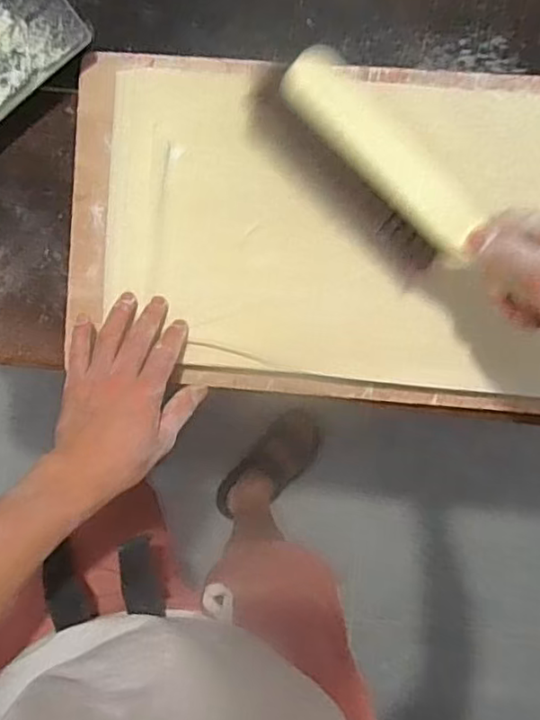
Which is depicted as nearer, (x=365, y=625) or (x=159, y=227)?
(x=159, y=227)

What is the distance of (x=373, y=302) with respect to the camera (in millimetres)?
578

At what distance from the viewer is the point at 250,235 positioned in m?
0.555

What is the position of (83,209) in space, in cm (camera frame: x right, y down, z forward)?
(-17.8, -14.3, 56.6)

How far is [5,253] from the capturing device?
1.913 feet

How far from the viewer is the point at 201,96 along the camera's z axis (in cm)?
53.9

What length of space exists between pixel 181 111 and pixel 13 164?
173 millimetres

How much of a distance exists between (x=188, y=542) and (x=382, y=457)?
1.512 feet

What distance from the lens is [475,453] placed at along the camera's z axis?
1417 mm

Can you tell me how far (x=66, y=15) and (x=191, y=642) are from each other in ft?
1.741

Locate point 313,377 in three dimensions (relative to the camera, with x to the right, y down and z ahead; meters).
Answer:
(0.038, 0.016, 0.597)

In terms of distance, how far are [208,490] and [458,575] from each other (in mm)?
594

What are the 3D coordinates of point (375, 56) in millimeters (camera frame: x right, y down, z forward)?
(94, -282, 582)

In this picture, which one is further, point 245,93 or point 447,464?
point 447,464

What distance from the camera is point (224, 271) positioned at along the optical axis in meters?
0.560

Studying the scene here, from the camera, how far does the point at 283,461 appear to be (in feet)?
4.547

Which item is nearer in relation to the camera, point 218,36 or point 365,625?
point 218,36

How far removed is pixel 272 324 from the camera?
57.9 centimetres

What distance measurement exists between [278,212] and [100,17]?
251 mm

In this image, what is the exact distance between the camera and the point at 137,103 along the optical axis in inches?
21.38

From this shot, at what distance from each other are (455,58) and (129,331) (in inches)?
15.06
